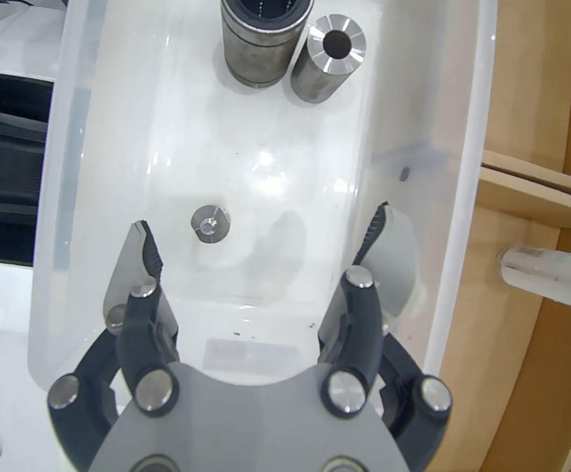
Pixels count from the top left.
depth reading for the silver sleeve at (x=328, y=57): 0.15 m
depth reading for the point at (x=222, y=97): 0.19 m
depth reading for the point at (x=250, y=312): 0.22 m
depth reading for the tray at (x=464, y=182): 0.13 m
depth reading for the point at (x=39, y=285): 0.10 m
